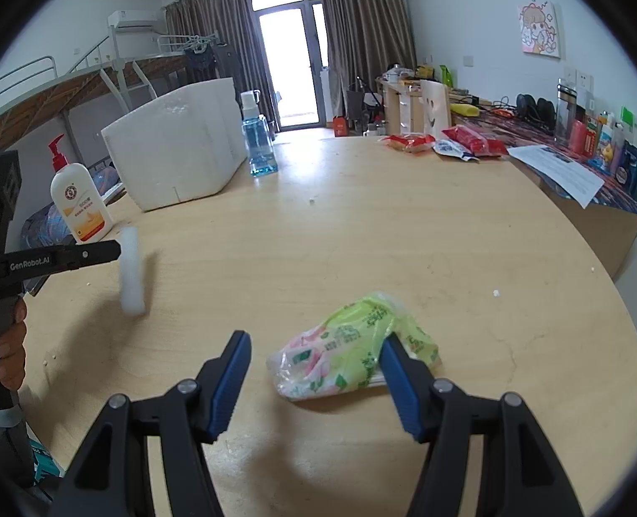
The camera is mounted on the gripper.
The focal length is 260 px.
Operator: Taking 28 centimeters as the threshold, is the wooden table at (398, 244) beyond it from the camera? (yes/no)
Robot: No
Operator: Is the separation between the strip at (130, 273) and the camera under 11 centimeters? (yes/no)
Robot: No
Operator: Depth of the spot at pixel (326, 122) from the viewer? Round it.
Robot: ~330 centimeters
